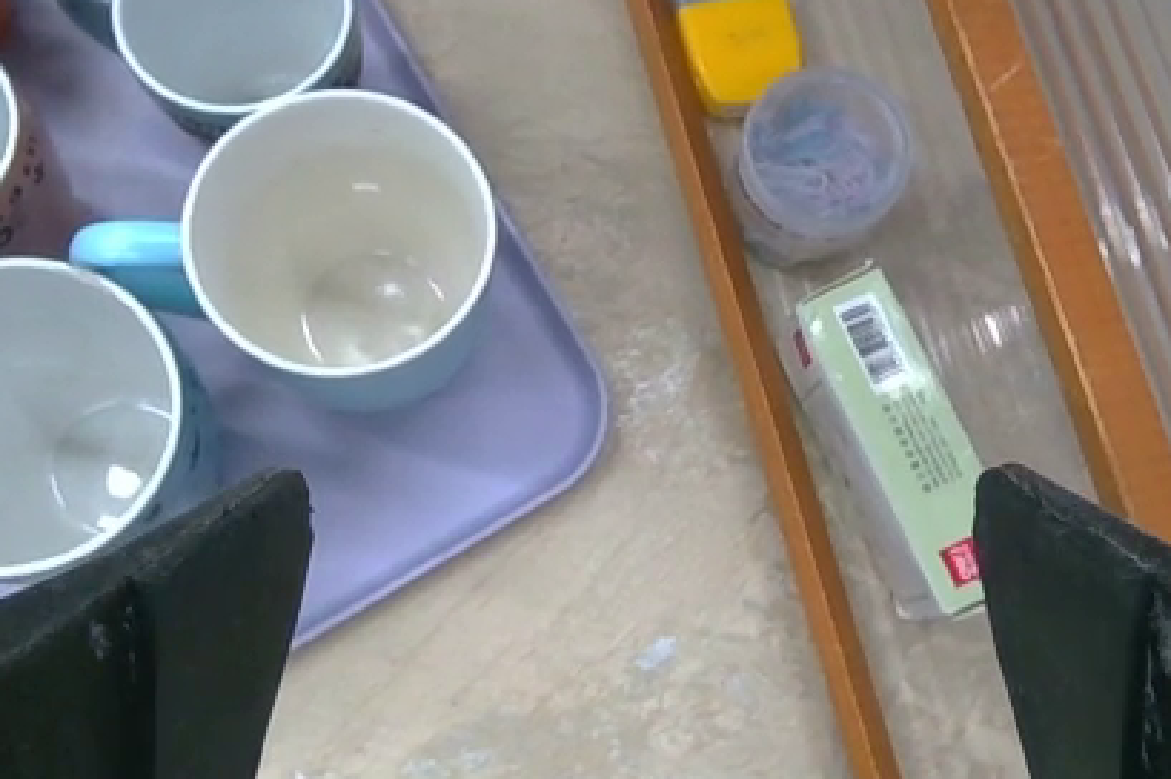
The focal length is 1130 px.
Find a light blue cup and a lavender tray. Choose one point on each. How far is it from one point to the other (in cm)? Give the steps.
Light blue cup: pixel (333, 244), depth ≈ 37.7 cm
Lavender tray: pixel (416, 482), depth ≈ 39.0 cm
Offset across the image ≈ 8.5 cm
Depth offset = 39.0 - 37.7 = 1.3 cm
Total distance = sqrt(offset across the image^2 + depth offset^2) = sqrt(8.5^2 + 1.3^2) = 8.6 cm
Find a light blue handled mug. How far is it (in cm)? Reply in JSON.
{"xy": [21, 416], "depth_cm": 33.4}
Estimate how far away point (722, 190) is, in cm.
41.7
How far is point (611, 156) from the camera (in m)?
0.432
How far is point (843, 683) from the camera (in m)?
0.372
